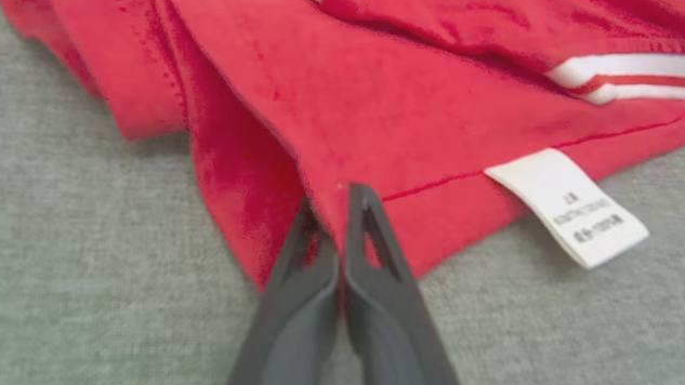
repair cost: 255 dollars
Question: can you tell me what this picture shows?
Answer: a dark gripper is at the edge of a piece of red fabric with white stripes and a white tag, lying on a grey woven-looking surface.

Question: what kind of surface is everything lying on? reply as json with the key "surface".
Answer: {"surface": "grey woven-looking fabric"}

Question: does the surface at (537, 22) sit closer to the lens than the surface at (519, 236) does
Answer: no

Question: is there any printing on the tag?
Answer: yes, the tag has some small dark printing on it.

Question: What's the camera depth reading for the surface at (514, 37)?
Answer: approximately 5.8in

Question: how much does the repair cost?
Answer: the repair costs 255 dollars.

